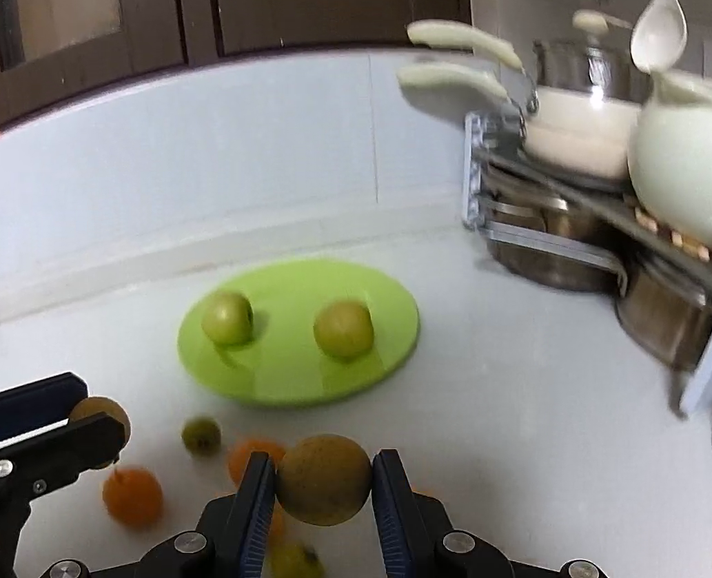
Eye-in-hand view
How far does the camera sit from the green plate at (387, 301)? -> The camera sees the green plate at (387, 301) at a depth of 0.414 m.
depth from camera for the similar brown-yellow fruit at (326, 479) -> The camera depth at the similar brown-yellow fruit at (326, 479) is 0.105 m.
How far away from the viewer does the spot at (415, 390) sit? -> The spot at (415, 390) lies at roughly 0.327 m from the camera.
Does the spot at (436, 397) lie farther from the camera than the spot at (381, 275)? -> no
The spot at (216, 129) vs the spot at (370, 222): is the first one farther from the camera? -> no
